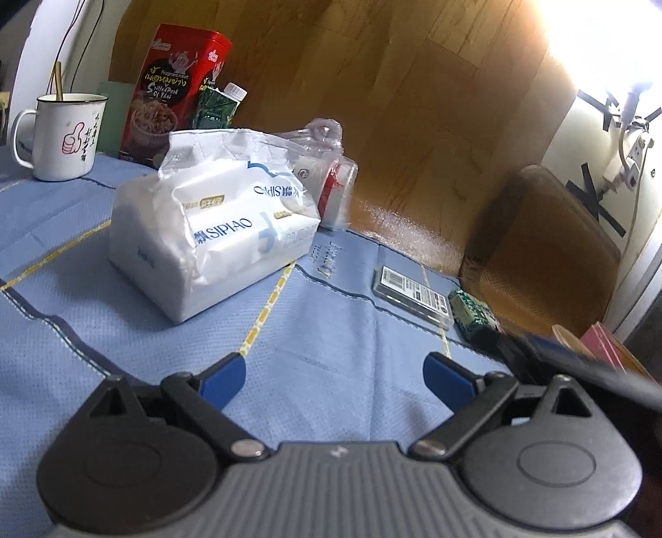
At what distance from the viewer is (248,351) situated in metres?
0.17

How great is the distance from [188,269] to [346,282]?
162 millimetres

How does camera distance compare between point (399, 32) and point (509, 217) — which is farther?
point (509, 217)

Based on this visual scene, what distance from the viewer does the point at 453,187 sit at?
0.44 m

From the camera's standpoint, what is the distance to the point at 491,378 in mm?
96

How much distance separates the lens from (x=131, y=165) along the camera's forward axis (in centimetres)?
29.0

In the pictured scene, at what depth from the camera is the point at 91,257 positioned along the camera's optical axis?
0.16 m

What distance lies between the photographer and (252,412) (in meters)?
0.14

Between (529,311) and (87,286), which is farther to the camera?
(529,311)

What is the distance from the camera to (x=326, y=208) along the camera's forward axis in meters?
0.35

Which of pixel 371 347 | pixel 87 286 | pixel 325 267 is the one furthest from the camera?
pixel 325 267

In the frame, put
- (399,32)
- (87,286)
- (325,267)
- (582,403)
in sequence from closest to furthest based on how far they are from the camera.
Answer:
(582,403), (87,286), (325,267), (399,32)

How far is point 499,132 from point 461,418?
47.2 centimetres

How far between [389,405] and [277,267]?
13.3 cm

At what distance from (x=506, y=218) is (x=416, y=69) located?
27.0 cm

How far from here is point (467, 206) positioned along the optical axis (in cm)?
45.6

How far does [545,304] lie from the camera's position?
18.21 inches

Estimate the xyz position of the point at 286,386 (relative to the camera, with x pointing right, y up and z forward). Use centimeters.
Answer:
(-2.8, -5.5, 15.7)

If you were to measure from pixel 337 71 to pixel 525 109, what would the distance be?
29.7cm

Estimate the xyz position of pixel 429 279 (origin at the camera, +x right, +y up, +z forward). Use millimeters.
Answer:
(118, 6, 387)

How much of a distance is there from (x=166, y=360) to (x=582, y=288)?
0.63m

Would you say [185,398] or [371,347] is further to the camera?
[371,347]

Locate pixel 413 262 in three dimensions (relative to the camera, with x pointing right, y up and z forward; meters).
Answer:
(0.102, 0.029, 0.412)
